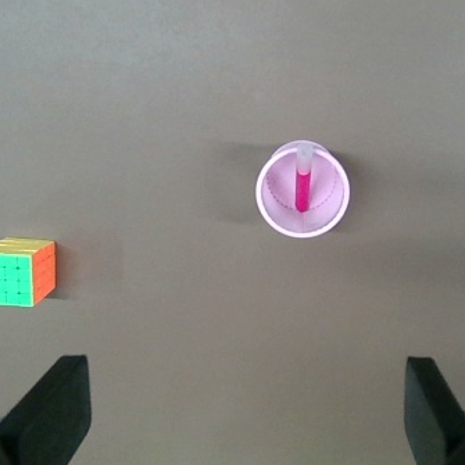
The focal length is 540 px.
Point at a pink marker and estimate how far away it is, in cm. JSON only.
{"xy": [303, 153], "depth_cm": 50.7}
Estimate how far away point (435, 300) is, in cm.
64.2
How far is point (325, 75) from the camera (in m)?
0.60
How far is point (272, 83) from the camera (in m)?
0.60
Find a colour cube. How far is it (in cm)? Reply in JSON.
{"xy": [17, 268], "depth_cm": 58.4}
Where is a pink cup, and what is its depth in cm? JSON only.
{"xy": [279, 213], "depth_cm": 57.4}
